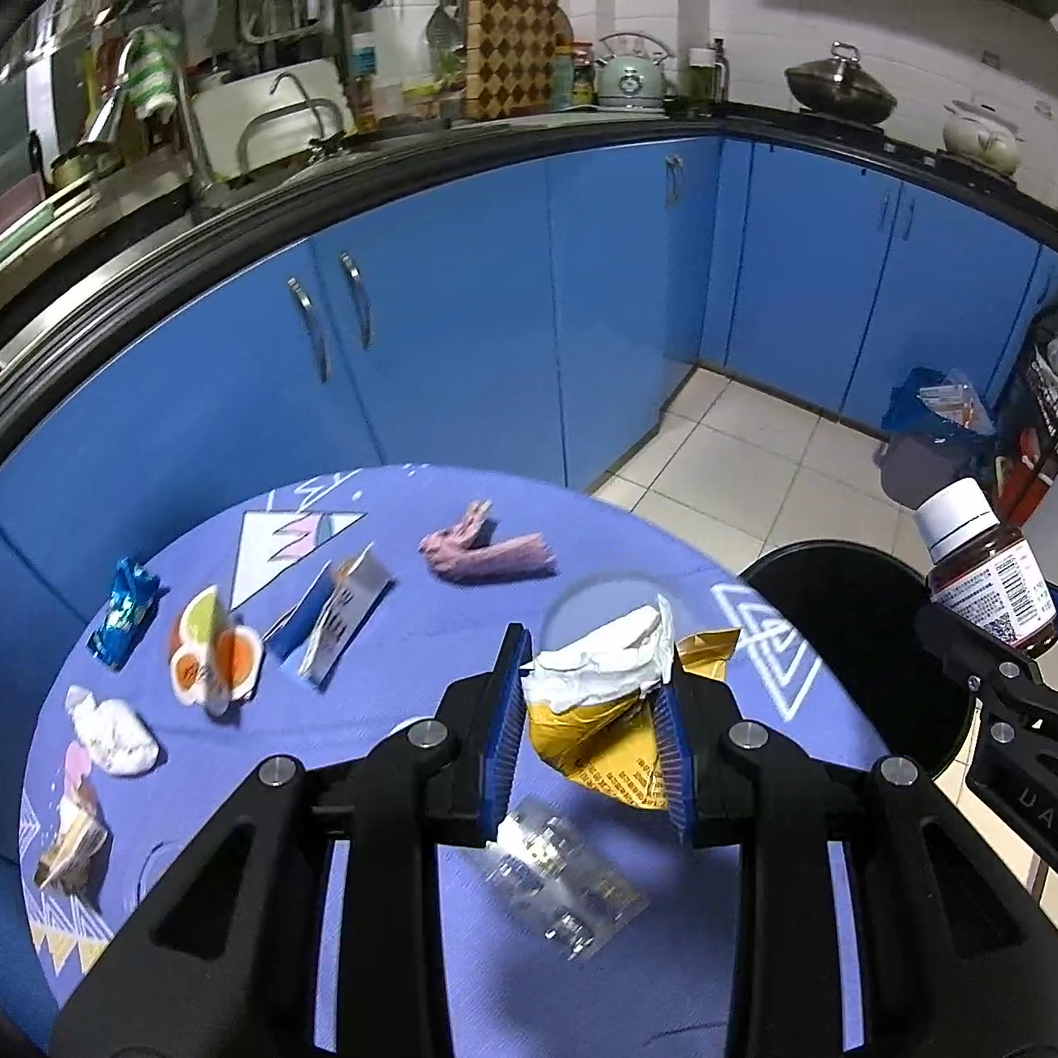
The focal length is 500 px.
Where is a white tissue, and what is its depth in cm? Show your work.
Pixel: (628, 655)
Endpoints: (531, 702), (673, 634)
Size in pixels = √((673 - 531)² + (702 - 634)²) = 157 px
True size ≈ 3.3 cm
Distance from the camera = focal length × true size / size in pixels = 500 × 3.3 / 157 = 10.5 cm
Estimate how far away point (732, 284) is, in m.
1.22
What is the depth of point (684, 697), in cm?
8.9
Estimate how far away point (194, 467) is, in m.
0.34
